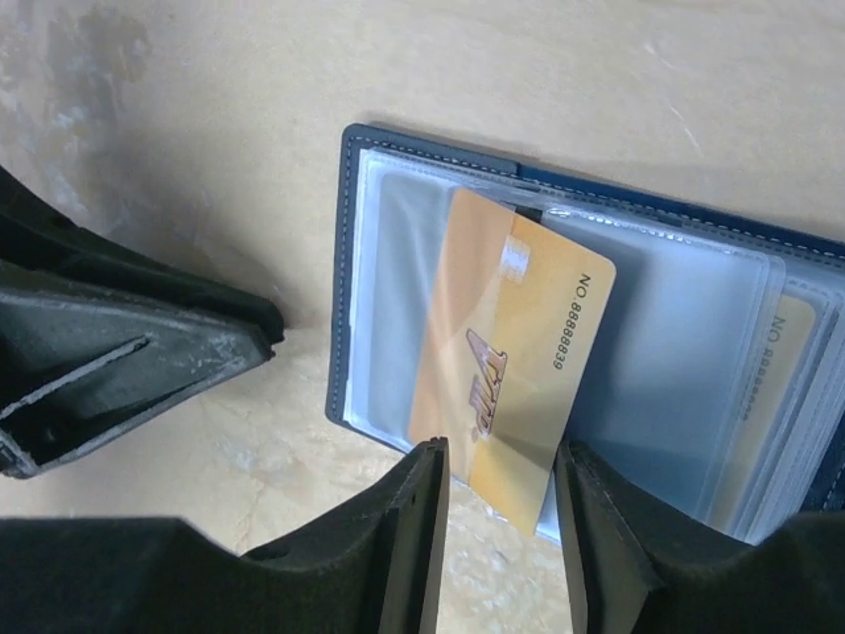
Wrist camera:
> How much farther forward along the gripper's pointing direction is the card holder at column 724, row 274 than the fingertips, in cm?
2.7 cm in the pointing direction.
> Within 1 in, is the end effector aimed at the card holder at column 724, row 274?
No.
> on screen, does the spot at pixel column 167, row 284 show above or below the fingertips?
In the 2D image, the spot at pixel column 167, row 284 is above the fingertips.
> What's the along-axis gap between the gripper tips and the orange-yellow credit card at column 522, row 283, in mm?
32 mm from the fingertips.
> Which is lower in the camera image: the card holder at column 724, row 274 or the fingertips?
The fingertips are lower in the camera image.
